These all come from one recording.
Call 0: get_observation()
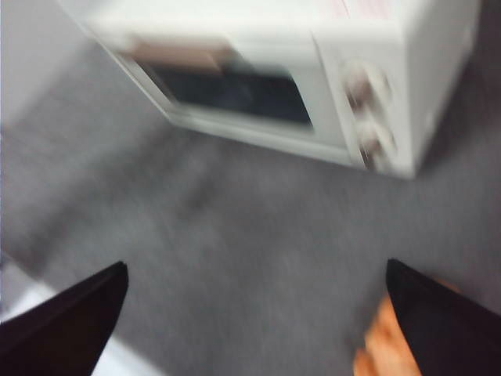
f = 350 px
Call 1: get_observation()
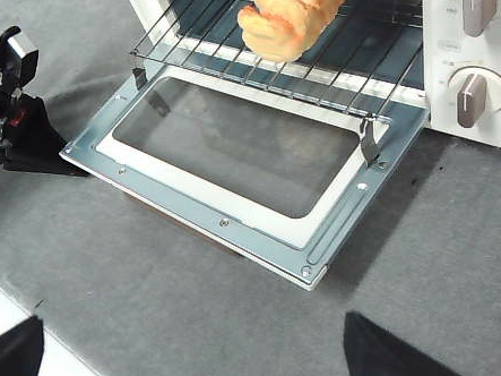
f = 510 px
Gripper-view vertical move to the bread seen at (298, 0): up
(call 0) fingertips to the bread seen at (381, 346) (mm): 213
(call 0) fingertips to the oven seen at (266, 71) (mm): 233
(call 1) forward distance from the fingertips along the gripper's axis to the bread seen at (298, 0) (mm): 297
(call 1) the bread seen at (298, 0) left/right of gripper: right
